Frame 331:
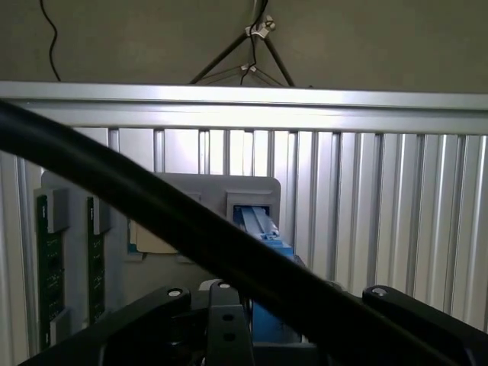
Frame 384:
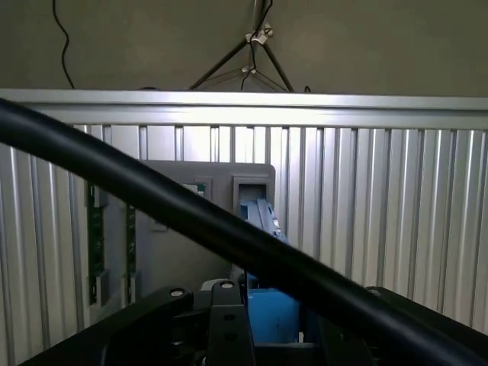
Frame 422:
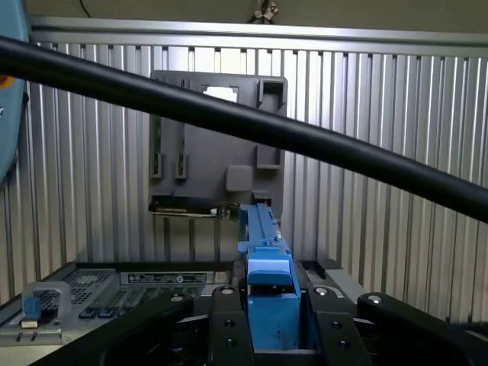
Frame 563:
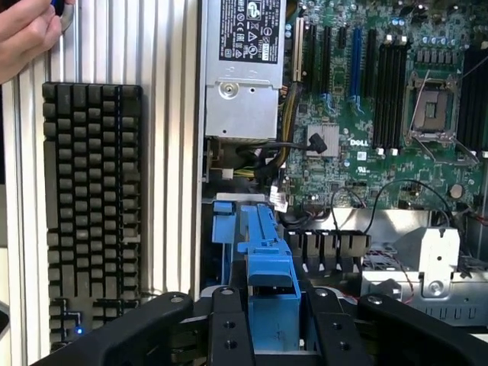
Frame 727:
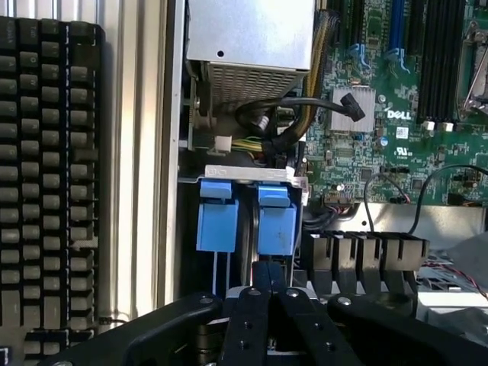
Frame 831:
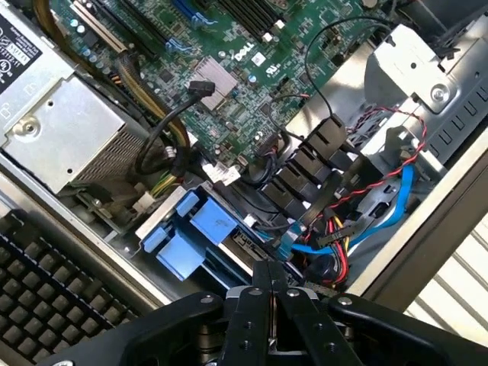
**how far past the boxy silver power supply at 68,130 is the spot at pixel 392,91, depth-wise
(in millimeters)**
About 105 millimeters

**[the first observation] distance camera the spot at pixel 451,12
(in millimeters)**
About 1139 millimeters

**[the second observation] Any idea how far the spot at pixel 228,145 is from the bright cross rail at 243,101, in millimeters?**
About 53 millimeters

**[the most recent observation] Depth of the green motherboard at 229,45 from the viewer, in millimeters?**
About 343 millimeters

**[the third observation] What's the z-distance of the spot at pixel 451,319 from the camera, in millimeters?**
About 510 millimeters

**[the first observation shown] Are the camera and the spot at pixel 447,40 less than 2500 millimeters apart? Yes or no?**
Yes

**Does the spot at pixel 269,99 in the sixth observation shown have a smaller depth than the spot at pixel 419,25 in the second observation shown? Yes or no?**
Yes

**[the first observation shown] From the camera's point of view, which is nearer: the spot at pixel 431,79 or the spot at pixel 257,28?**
The spot at pixel 257,28

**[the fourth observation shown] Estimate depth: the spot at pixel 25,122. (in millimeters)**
About 407 millimeters

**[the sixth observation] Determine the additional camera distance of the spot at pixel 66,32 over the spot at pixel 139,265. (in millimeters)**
About 118 millimeters

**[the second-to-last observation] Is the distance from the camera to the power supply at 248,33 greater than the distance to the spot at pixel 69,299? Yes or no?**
No

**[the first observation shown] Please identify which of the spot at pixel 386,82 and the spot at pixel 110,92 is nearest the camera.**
The spot at pixel 110,92

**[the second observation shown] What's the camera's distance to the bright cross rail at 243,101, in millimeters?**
About 334 millimeters

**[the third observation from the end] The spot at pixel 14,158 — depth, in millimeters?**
About 411 millimeters

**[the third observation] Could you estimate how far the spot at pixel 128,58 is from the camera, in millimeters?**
About 444 millimeters

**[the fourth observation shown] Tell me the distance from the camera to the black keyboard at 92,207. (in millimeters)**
About 394 millimeters

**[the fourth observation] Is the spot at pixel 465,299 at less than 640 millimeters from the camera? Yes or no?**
Yes

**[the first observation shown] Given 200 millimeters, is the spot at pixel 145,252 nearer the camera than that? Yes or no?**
No

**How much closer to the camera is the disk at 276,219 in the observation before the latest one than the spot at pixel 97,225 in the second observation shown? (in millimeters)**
155 millimeters

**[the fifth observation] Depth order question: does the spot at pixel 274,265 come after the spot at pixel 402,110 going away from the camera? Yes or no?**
No

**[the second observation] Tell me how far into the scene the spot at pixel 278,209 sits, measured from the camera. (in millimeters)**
About 346 millimeters

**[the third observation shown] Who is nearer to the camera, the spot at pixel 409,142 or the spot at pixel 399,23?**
The spot at pixel 409,142

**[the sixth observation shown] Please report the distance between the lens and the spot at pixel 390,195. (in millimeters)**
About 270 millimeters

